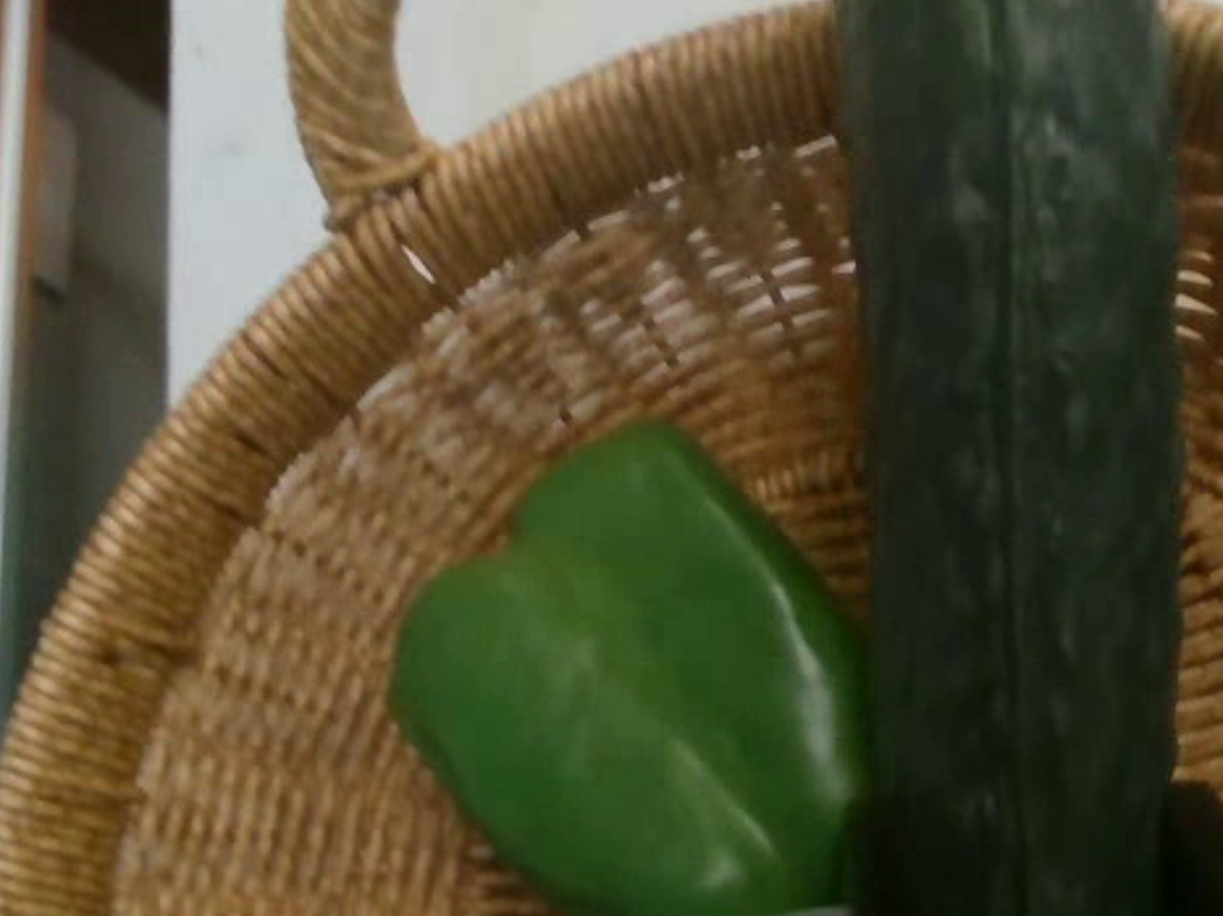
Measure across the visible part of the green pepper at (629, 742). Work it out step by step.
True span ≈ 5.9 cm
Edges: (504, 859), (814, 572)
Span in pixels = √((814 − 504)² + (859 − 572)²) = 422 px
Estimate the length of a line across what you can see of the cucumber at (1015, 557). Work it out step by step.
True span ≈ 3.3 cm
Edges: (877, 565), (1179, 549)
Span in pixels = √((1179 − 877)² + (565 − 549)²) = 302 px
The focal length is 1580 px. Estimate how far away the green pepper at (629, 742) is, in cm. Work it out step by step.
Distance = focal length × true span ÷ span in pixels = 1580 × 5.9 ÷ 422 = 22.1 cm
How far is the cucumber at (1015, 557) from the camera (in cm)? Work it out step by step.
Distance = focal length × true span ÷ span in pixels = 1580 × 3.3 ÷ 302 = 17.3 cm
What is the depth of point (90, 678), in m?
0.25
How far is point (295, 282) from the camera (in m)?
0.25
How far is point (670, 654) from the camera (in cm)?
21.9
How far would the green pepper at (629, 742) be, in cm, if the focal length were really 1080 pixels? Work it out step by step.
Distance = focal length × true span ÷ span in pixels = 1080 × 5.9 ÷ 422 = 15.1 cm
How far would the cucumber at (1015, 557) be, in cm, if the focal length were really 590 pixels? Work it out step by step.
Distance = focal length × true span ÷ span in pixels = 590 × 3.3 ÷ 302 = 6.4 cm
